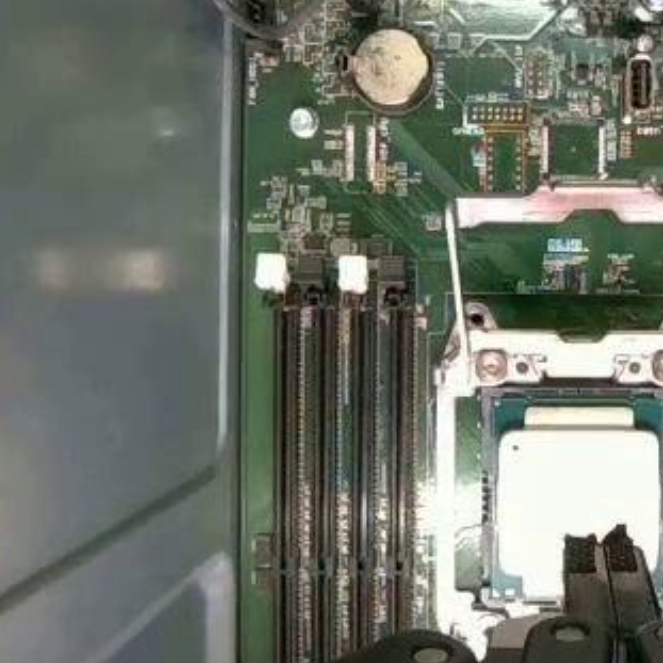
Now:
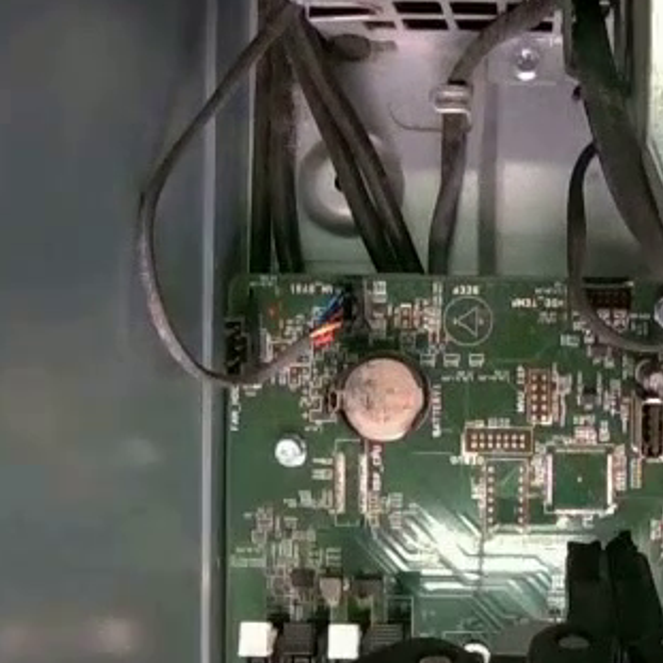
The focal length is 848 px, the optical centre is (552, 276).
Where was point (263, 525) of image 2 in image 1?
[277, 192]
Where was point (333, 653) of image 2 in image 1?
[344, 284]
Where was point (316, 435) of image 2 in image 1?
[328, 108]
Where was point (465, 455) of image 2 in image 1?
[467, 126]
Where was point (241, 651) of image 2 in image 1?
[258, 284]
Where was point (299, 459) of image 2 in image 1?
[311, 130]
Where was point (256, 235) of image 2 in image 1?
out of view
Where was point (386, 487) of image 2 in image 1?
[393, 156]
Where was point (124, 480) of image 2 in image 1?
[156, 69]
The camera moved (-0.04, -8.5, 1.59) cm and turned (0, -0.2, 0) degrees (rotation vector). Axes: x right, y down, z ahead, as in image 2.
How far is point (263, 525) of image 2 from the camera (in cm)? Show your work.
Same point in image 1: (277, 192)
Lens distortion: small
With the camera's turn undone = (277, 192) rotated by (0, 0.2, 0) degrees = (280, 192)
Parallax in y = 192 - 525 = -333 px
Pixels from centre = 192 - 276 = -84 px
Depth = (focal length · move down - pixels from centre · move ahead) / parallax = (848 · (-8.5) - (-84) · 1.59) / (-333) = (-7208 - (-133.56)) / (-333) = -7074.44 / (-333) = 21.2 cm
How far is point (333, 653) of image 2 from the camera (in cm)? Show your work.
Same point in image 1: (344, 284)
Lens distortion: small
With the camera's turn undone = (344, 284) rotated by (0, 0.2, 0) degrees = (347, 284)
Parallax in y = 284 - 653 = -369 px
Pixels from centre = 284 - 276 = 8 px
Depth = (focal length · move down - pixels from centre · move ahead) / parallax = (848 · (-8.5) - 8 · 1.59) / (-369) = (-7208 - 12.72) / (-369) = -7220.72 / (-369) = 19.6 cm
